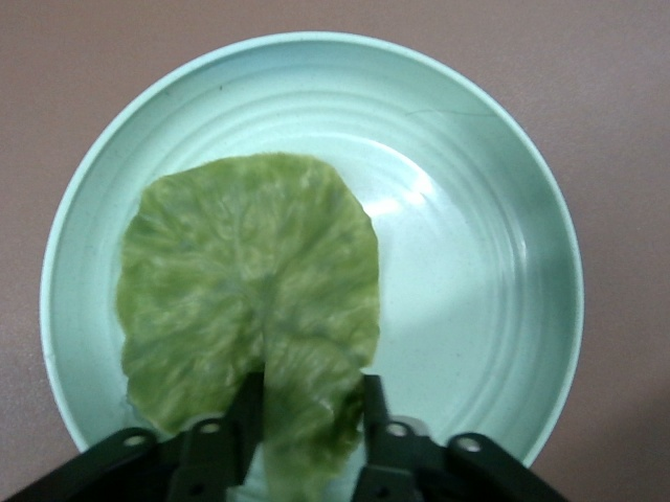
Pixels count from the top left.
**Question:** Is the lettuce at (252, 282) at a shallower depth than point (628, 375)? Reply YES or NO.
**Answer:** YES

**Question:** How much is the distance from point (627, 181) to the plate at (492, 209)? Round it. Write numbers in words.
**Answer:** eight centimetres

